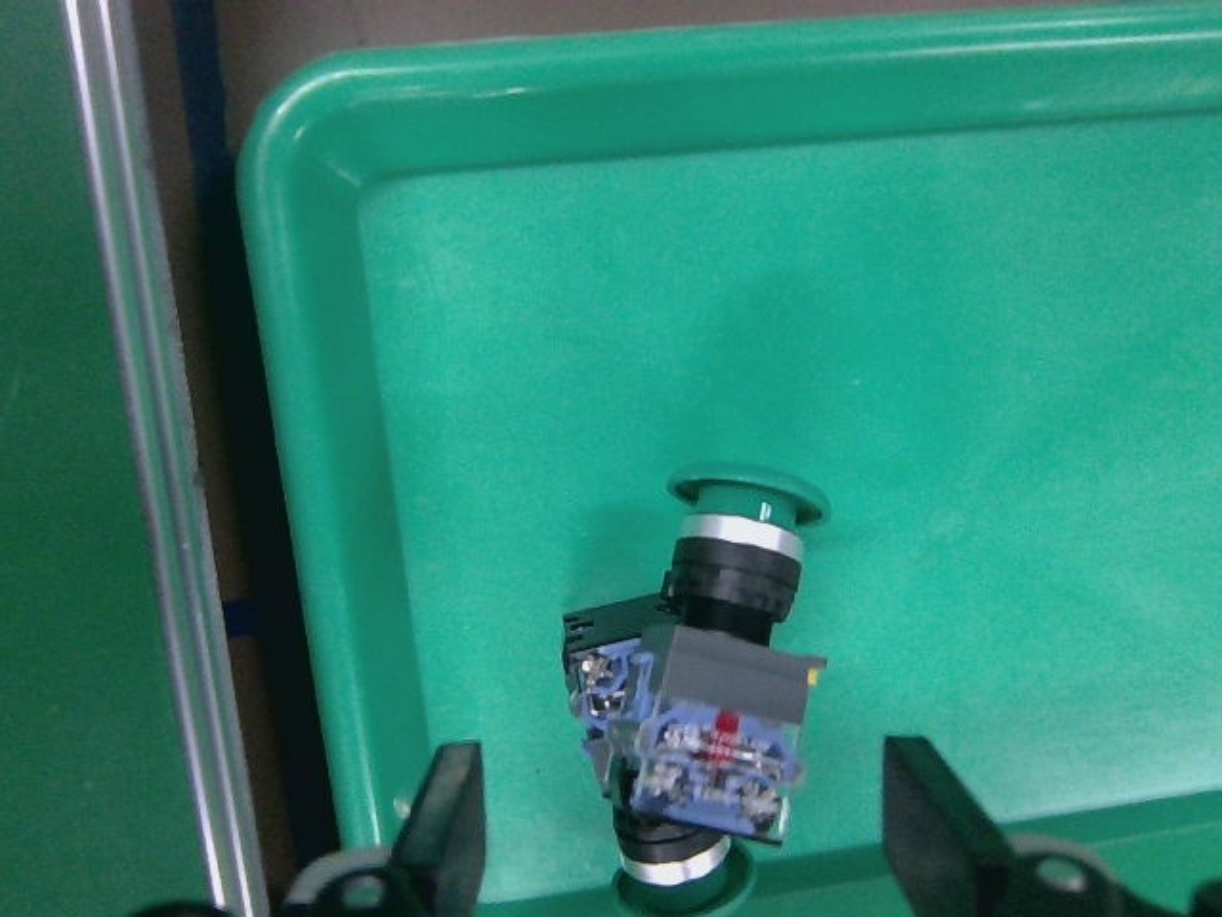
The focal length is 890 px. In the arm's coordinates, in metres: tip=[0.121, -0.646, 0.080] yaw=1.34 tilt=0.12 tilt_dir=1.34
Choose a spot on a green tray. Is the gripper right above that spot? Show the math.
Green tray: at (898, 262)
Going straight down, the gripper lands at: (651, 709)
Offset right in the picture ≈ 0.075 m
Offset up in the picture ≈ 0.099 m
Picture right, in the arm's axes = (cos(yaw), sin(yaw)) = (cos(1.34), sin(1.34)) = (0.229, 0.973)
Picture up, in the arm's axes = (-sin(yaw), cos(yaw)) = (-0.973, 0.229)
Move = offset right × picture right + offset up × picture up = 0.075 × (0.229, 0.973) + 0.099 × (-0.973, 0.229) = (-0.079, 0.096) m
Target = tip + move = (0.121, -0.646) + (-0.079, 0.096) = (0.042, -0.550) m
Distance to move = √((-0.079)² + 0.096²) = 0.124 m
Lined up (within 0.02 m)? 0.124 ≥ 0.02, so no
